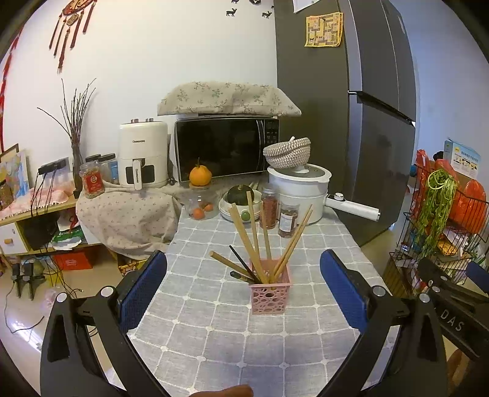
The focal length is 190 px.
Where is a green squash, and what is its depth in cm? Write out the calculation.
Position in the image: (237, 194)
Edge pixels: (240, 184), (240, 205)
Size in pixels = 205 - 184 = 21 px
Physical size: about 8.1 cm
Distance = focal length * physical size / size in pixels = 190 * 8.1 / 21 = 73.3 cm
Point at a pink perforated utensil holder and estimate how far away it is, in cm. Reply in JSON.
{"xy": [269, 298], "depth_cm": 32.4}
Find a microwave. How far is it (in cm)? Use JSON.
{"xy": [228, 145], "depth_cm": 76.2}
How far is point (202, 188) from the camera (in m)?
0.68
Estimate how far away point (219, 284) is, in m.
0.43
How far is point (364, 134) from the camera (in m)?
0.62
